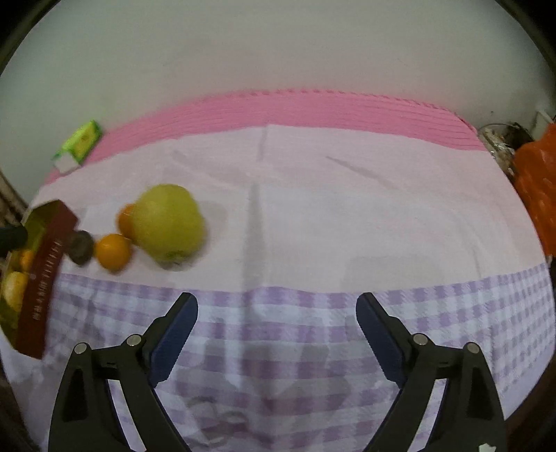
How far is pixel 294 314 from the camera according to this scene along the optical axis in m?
0.141

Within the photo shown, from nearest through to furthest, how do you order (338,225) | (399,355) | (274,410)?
(399,355) < (274,410) < (338,225)

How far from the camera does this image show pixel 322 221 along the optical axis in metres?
0.194

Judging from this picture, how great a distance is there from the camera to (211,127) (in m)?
0.304

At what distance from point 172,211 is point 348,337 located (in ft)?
0.532

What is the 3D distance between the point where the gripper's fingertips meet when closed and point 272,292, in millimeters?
19

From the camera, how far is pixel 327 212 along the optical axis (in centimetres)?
19.9

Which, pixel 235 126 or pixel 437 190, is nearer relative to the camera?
pixel 437 190

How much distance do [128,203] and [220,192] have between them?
0.133 metres

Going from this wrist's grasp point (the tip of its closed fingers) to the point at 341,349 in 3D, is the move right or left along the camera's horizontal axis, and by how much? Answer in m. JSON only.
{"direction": "right", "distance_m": 0.046}

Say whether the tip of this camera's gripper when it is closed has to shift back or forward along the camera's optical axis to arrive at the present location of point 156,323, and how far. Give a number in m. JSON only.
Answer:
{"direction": "back", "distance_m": 0.054}

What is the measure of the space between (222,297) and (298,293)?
0.197ft

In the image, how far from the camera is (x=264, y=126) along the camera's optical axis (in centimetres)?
29.1

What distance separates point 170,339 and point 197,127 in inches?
13.40

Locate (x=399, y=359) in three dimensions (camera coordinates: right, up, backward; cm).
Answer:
(4.5, -4.5, -5.9)

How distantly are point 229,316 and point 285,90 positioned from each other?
415mm

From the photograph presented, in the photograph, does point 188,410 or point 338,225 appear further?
point 338,225

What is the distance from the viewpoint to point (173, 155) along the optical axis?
273mm

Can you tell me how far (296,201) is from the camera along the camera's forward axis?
0.207m

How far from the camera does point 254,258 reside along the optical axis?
17.2cm

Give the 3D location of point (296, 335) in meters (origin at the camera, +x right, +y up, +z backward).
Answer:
(0.014, -0.068, -0.135)

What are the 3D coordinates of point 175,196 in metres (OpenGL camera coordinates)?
(-0.079, 0.031, -0.152)

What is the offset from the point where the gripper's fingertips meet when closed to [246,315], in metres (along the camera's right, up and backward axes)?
(-0.024, -0.023, -0.024)

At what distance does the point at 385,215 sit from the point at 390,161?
0.098 meters

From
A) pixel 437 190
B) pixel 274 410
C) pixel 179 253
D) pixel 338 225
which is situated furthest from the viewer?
pixel 437 190

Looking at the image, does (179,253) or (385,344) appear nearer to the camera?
(385,344)

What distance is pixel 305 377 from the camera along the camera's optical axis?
0.401ft
